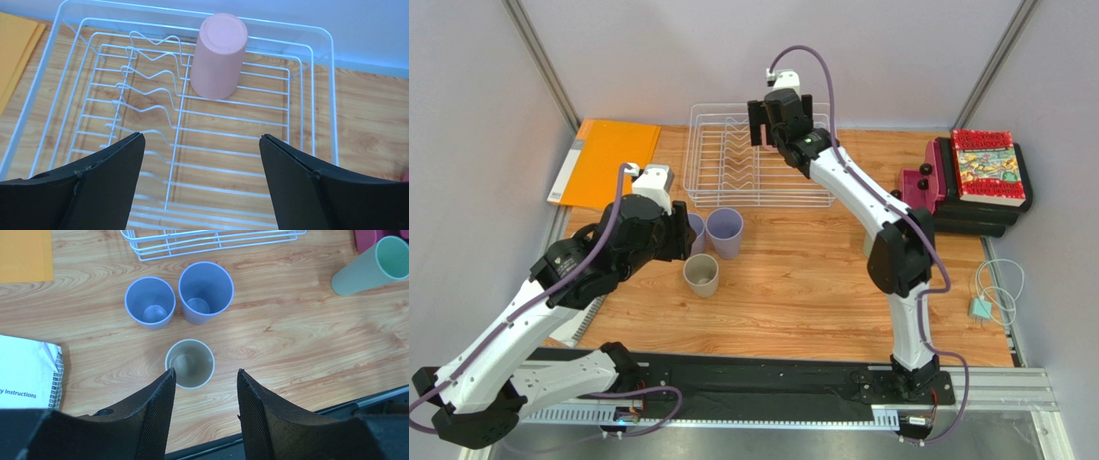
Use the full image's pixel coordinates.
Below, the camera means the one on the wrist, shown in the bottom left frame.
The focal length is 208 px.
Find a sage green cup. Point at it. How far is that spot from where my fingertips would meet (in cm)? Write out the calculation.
Where the fingertips would meet: at (206, 373), depth: about 14.9 cm
Sage green cup: at (369, 268), depth: about 40.3 cm
Ahead = object depth - fingertip depth = 40.3 - 14.9 = 25.4 cm
Right of the fingertips: about 32.0 cm
Down from the fingertips: about -17.3 cm
Straight-line distance = sqrt(ahead^2 + right^2 + down^2) = sqrt(25.4^2 + 32.0^2 + (-17.3)^2) = 44.4 cm
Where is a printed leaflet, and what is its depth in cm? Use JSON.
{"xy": [26, 374], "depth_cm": 36.3}
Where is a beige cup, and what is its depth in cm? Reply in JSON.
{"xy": [190, 364], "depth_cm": 42.9}
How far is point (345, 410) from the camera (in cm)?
48.1
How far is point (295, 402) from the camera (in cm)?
46.3
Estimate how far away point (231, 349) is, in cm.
45.1
